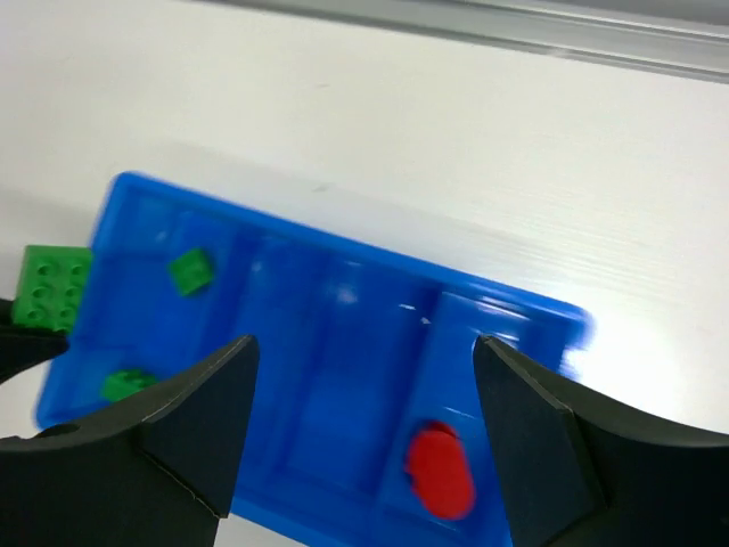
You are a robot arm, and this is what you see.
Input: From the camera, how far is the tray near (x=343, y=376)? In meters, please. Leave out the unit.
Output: 0.369
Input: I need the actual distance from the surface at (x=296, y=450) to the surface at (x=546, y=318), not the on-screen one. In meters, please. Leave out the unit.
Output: 0.224
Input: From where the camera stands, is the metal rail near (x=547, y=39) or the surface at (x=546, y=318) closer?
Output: surface at (x=546, y=318)
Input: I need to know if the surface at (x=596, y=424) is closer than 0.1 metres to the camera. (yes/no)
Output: yes
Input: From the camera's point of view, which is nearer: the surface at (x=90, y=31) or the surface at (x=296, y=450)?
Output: surface at (x=296, y=450)
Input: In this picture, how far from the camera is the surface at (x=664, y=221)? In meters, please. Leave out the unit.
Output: 0.349
